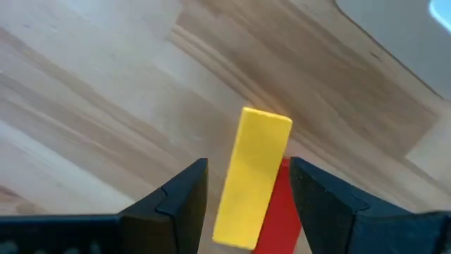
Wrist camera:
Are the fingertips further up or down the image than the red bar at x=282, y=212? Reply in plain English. In the image, the fingertips appear further up.
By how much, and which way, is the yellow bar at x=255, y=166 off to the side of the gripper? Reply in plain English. The lateral move that lines the hand up with the yellow bar at x=255, y=166 is 0.5 cm to the right.
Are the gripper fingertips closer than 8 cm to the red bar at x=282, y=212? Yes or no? Yes.
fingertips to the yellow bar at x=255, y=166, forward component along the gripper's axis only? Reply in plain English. To be level with the yellow bar at x=255, y=166, the gripper must still advance 3.0 cm.
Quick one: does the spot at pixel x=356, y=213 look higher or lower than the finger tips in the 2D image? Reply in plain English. In the 2D image, the spot at pixel x=356, y=213 appears lower than the finger tips.
